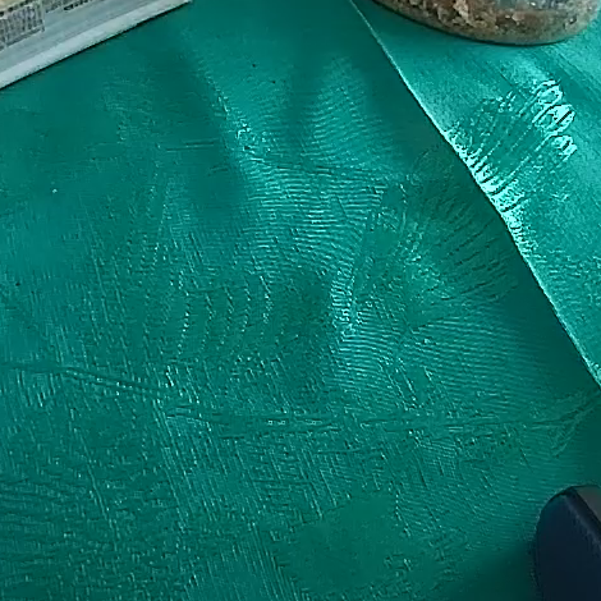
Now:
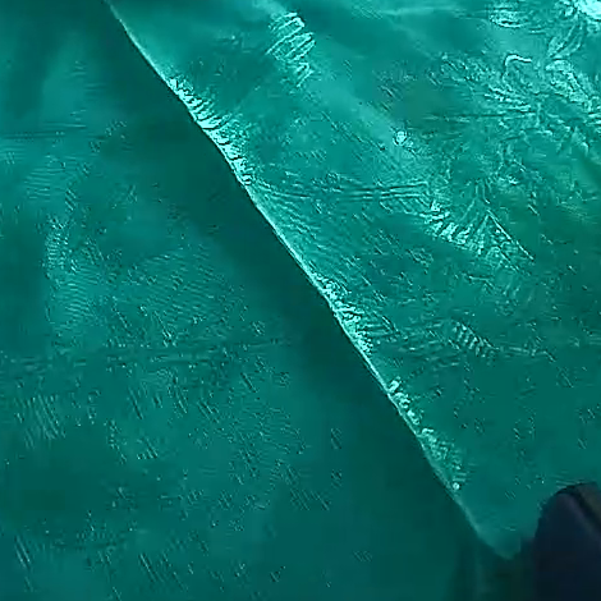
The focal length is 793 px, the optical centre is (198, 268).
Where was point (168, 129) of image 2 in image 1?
[449, 187]
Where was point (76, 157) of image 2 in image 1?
[354, 202]
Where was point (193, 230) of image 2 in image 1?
[474, 299]
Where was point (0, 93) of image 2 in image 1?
[269, 118]
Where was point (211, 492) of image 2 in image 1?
[490, 571]
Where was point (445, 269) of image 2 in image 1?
out of view
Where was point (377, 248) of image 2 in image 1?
out of view
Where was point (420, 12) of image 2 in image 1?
out of view
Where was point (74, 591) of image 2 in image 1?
out of view
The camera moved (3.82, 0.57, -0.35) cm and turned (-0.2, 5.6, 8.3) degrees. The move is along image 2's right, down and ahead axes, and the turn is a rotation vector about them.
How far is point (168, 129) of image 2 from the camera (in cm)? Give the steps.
Same point in image 1: (449, 187)
Lens distortion: too large to triangulate
Depth ≈ 16.2 cm
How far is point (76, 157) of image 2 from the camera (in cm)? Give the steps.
Same point in image 1: (354, 202)
Lens distortion: small
With the camera's turn undone = (354, 202) rotated by (0.2, -5.6, -8.3) degrees = (264, 184)
Shift in x = 264 − 76 = 188 px
Pixels from centre = 264 − 198 = 66 px
Depth = (focal length × move right − pixels from centre × move ahead) ÷ shift = (793 × 3.82 − 66 × (-0.35)) ÷ 188 = (3029.26 − (-23.1)) ÷ 188 = 3052.36 ÷ 188 = 16.2 cm
